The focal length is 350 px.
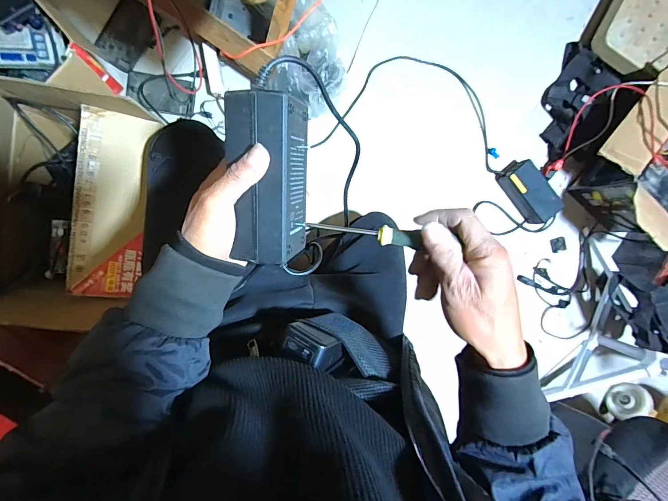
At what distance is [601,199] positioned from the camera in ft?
2.972

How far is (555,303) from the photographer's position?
1000 millimetres

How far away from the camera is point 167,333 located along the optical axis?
30.3 centimetres

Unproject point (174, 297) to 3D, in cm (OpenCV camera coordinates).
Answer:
(-13.7, 4.0, 30.1)

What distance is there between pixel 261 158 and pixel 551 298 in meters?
1.009

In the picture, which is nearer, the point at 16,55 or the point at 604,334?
the point at 16,55

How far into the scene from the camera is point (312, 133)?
90.0 cm

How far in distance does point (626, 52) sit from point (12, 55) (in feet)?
4.464

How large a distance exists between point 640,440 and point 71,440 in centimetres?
97.2

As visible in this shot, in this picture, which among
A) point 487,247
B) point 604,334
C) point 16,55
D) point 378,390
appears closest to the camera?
point 487,247

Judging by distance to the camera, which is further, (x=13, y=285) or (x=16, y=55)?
(x=16, y=55)

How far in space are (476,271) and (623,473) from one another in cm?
72.9

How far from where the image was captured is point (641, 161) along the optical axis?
0.776 meters

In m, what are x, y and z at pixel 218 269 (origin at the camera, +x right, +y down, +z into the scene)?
(-0.105, 0.018, 0.320)

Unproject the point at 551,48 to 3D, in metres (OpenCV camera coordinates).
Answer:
(0.578, -0.536, 0.932)

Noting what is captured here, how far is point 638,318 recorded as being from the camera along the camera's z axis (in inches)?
31.49

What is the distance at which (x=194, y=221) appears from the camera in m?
0.301

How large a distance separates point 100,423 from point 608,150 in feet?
3.378

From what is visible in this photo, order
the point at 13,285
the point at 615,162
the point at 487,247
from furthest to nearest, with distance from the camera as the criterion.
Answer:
the point at 615,162 > the point at 13,285 > the point at 487,247

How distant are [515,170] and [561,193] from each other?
188 mm

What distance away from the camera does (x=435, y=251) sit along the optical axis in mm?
301

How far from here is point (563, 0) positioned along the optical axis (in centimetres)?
91.4

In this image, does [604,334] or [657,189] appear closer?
[657,189]
